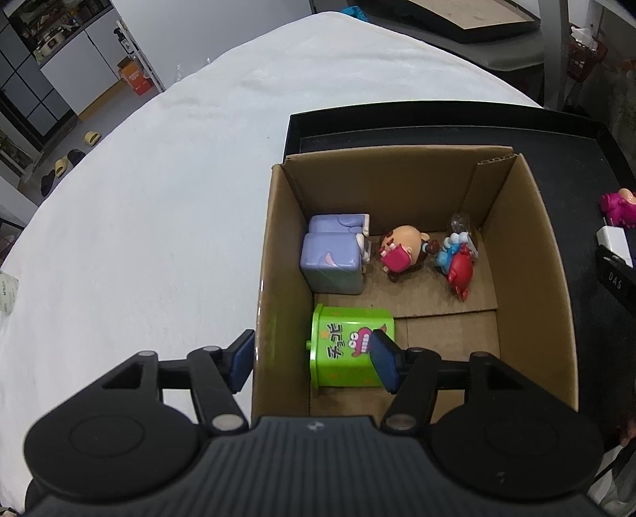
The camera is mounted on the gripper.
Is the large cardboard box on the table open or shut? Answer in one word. Open
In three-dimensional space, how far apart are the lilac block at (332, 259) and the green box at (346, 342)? Approx. 5.1 centimeters.
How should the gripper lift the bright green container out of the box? Grip it gently by its opposite sides and lift it straight up so it clears the cardboard walls.
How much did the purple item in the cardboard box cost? The photo can't tell.
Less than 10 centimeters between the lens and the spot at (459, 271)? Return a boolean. False
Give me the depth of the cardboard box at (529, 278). Approx. 13.9 centimeters.
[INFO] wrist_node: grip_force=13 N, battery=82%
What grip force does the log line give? The log line gives a grip force of 13 N.
